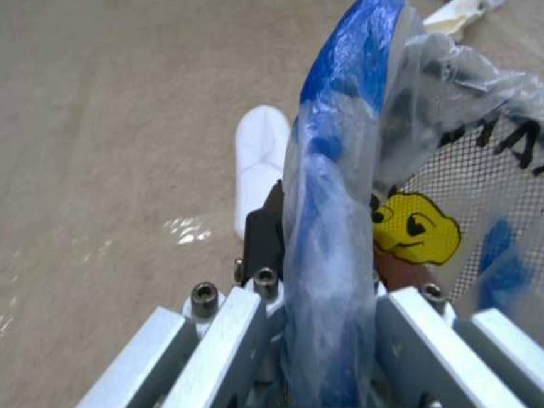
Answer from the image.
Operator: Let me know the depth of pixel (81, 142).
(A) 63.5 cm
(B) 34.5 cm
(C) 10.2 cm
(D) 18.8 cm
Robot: (A) 63.5 cm
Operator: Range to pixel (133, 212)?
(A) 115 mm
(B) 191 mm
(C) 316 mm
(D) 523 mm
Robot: (D) 523 mm
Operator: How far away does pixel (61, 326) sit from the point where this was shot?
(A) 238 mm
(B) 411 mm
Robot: (B) 411 mm
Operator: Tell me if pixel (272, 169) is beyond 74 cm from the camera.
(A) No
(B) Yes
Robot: (A) No
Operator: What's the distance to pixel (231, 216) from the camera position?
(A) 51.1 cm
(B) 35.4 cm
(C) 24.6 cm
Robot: (A) 51.1 cm
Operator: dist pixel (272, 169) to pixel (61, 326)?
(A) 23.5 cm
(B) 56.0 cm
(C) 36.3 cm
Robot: (C) 36.3 cm
